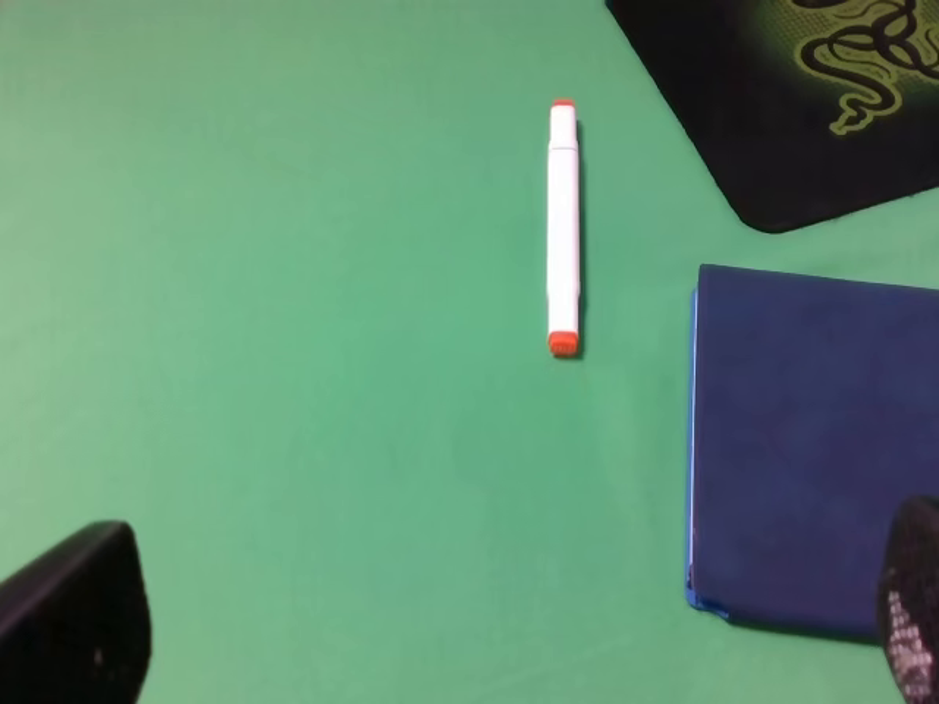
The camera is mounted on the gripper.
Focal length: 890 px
[request] Which way does the notebook at (x=815, y=440) have to go in the picture to reach the pen at (x=565, y=229)? Up or down?
[reply] up
[request] right or left: where does the notebook at (x=815, y=440) have to go to get to the pen at (x=565, y=229)?
[reply] left
[request] Will moving the gripper forward by 300 mm undershoot the notebook at (x=815, y=440) at the fingertips? (yes/no)
[reply] no
